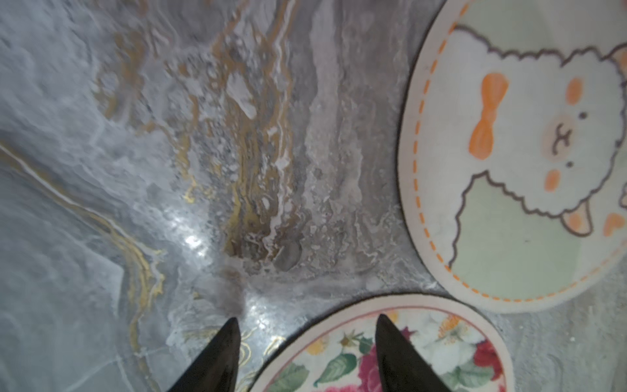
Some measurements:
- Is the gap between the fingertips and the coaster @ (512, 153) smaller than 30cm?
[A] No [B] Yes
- B
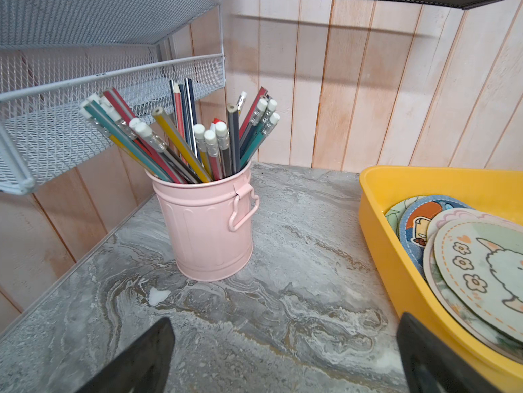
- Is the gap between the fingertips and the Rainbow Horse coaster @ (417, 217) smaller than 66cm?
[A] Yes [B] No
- A
